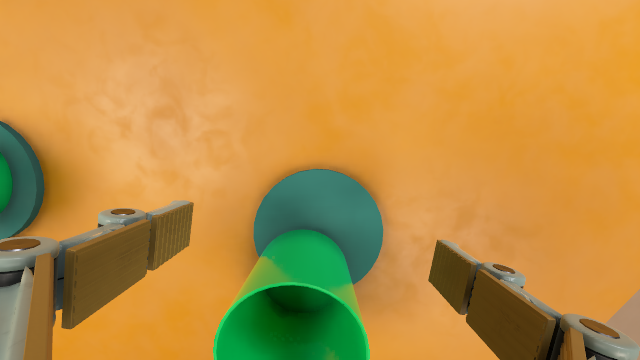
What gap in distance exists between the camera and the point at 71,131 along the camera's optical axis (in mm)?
275

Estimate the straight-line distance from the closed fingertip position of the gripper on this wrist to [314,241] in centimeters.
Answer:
5.1

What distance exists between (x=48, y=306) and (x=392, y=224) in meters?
0.264

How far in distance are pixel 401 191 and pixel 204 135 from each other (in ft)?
0.699

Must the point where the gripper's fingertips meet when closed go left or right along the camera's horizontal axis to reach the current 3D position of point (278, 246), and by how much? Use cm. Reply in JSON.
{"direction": "left", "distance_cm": 3.2}

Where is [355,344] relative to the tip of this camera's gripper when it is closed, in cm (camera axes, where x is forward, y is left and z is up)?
(0.6, -3.1, -7.8)

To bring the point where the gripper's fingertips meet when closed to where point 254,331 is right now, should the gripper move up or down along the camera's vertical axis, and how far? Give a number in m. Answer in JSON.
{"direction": "down", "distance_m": 0.086}

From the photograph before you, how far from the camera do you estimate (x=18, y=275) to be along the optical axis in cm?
8.8

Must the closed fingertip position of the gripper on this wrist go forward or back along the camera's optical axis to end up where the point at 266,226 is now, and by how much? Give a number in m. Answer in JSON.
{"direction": "forward", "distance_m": 0.084}

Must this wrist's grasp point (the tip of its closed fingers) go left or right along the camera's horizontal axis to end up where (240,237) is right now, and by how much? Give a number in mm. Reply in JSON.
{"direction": "left", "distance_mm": 82}

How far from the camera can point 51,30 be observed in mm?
263

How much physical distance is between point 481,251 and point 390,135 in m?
0.162

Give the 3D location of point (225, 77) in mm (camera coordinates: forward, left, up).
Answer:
(268, 95, 103)

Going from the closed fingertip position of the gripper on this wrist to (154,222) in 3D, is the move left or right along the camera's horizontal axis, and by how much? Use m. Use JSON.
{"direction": "left", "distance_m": 0.087}

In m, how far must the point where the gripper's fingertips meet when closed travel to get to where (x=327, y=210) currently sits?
0.083

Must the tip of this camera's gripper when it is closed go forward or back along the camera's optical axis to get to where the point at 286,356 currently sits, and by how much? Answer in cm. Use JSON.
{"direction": "forward", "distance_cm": 3.3}

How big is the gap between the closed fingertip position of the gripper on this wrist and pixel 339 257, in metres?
0.060

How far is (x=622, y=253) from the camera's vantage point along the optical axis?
0.291 m

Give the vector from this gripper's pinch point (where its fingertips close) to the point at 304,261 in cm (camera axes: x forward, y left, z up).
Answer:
(0.2, 0.7, -1.5)

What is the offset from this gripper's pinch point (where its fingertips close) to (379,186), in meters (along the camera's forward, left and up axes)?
(0.087, -0.067, 0.038)
